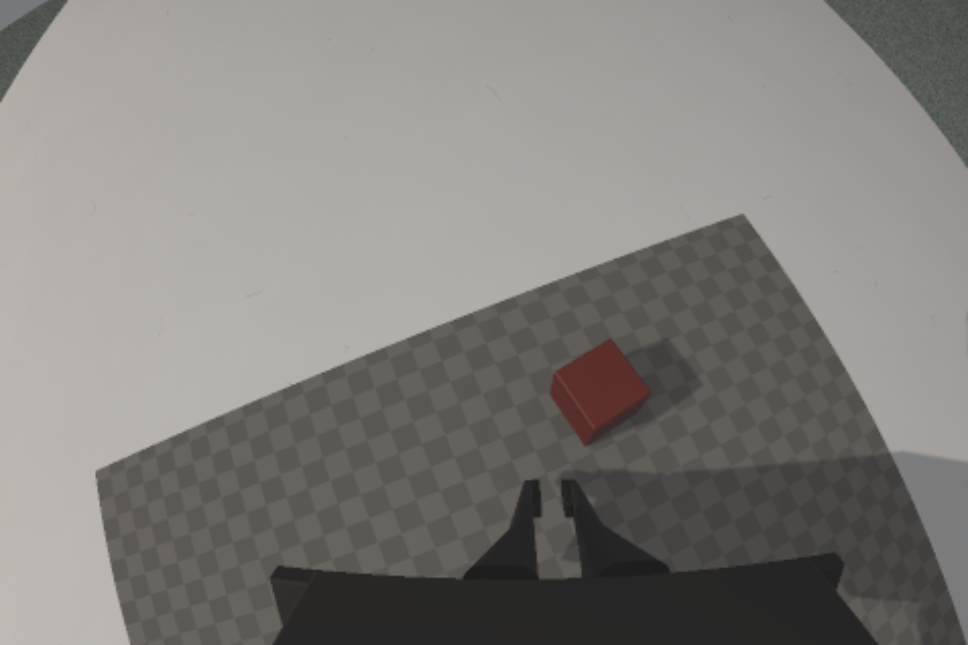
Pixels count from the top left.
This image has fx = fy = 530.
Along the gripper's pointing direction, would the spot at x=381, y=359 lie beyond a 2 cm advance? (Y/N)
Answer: Y.
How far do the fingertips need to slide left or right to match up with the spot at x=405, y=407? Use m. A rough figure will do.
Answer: Estimate: 0.05 m left.
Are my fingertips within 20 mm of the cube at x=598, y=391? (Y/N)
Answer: N.
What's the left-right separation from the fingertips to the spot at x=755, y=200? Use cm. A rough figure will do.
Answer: Roughly 10 cm right.
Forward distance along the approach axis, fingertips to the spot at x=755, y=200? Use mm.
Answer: Around 86 mm to go.
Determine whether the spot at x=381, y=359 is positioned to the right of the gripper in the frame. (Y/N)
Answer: N.
